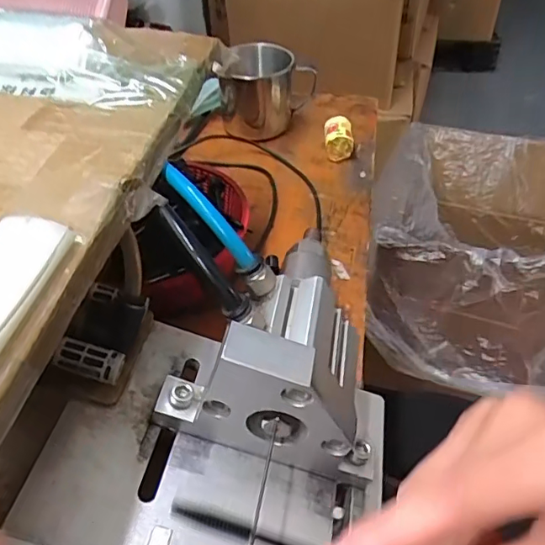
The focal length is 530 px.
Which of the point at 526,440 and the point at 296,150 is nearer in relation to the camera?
the point at 526,440

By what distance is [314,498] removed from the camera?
0.248 metres

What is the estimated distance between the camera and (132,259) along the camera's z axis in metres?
0.255

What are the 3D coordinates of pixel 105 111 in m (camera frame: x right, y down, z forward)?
(-0.083, -0.080, 0.262)

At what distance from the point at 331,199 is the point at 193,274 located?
17.0 centimetres

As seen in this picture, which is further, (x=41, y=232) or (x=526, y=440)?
(x=41, y=232)

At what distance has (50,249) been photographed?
0.182 meters

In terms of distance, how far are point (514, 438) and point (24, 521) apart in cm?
18.2

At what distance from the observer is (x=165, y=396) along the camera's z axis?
24.7 centimetres

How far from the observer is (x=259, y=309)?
0.248 meters

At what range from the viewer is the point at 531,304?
2.593ft

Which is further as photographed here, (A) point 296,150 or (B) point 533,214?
(B) point 533,214

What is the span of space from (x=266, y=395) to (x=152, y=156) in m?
0.119

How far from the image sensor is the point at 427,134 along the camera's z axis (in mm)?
1084

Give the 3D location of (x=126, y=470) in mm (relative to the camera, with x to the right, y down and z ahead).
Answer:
(-64, 87, 231)

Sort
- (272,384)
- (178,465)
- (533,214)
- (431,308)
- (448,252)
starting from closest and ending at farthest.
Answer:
(272,384)
(178,465)
(448,252)
(431,308)
(533,214)

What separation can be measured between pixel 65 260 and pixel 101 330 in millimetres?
81

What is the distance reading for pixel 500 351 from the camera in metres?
0.874

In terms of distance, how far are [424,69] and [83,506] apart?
1.846 m

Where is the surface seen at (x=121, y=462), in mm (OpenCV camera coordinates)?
(-67, 84, 233)

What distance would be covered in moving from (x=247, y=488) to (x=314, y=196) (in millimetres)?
273

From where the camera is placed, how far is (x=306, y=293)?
254 millimetres

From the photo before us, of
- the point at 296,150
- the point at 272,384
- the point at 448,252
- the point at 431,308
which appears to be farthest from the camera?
the point at 431,308
